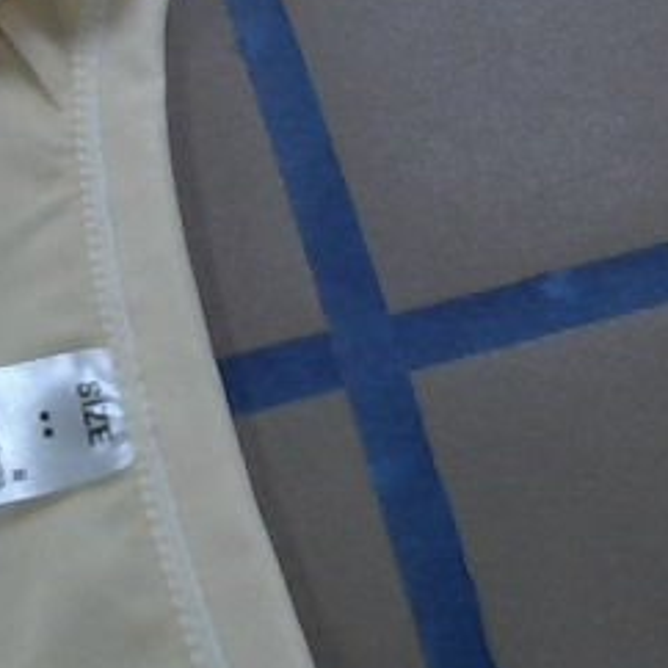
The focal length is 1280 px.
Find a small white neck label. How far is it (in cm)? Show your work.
Location: (34, 426)
Edge pixels: (20, 362), (49, 492)
Apparent span = √((49 − 20)² + (492 − 362)²) = 133 px
True span ≈ 2.1 cm
Depth = focal length × true span / apparent span = 1280 × 2.1 / 133 = 20.2 cm
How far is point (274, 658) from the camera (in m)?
0.176
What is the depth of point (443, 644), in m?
0.178
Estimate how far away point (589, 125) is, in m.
0.210
